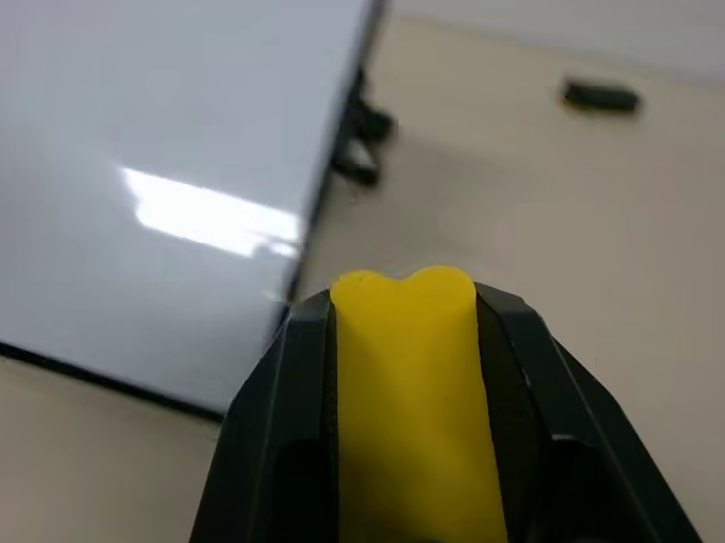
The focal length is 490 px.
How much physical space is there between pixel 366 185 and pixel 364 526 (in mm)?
210

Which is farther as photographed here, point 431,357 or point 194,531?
point 431,357

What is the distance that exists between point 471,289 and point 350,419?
0.035m

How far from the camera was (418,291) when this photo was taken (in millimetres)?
97

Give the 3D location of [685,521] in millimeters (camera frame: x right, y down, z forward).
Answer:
(37, 29, 57)

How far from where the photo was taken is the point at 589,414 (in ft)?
0.212

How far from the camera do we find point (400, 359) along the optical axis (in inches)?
3.49

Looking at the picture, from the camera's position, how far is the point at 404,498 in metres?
0.079

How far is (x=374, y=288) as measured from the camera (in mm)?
97

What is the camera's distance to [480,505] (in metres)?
0.077

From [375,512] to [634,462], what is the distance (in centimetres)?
4.0

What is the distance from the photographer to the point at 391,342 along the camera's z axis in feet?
0.295

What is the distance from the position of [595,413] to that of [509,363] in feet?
0.044

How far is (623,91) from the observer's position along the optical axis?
15.12 inches

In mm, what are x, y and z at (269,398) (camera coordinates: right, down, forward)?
(-13, 18, 67)

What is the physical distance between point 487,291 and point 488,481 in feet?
0.116

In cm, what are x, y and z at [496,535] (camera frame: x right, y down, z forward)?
(2.1, 4.1, 7.5)

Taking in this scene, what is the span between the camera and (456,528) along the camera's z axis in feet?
0.250

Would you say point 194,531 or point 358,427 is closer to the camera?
point 194,531

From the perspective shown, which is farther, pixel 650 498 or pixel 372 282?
pixel 372 282

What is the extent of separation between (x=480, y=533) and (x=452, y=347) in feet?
0.099
